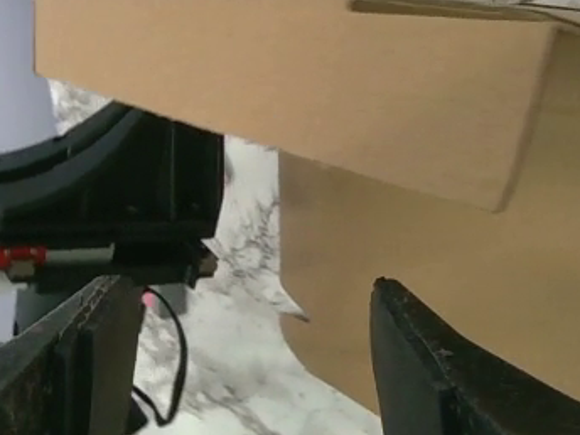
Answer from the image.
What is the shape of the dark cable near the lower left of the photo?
The cable is curved, bending around in a loop-like arc.
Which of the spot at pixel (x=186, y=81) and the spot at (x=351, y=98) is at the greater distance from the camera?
The spot at pixel (x=186, y=81).
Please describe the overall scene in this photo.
The photo shows large, flat tan pieces resembling cardboard over a white surface with grey marbling. A black device with a red and silver part stands at the left, with a dark cable below it. Two dark gripper fingers extend into view from the lower corners.
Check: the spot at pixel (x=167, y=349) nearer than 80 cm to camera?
Yes.
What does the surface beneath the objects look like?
The surface is white with grey, marble-like veining.
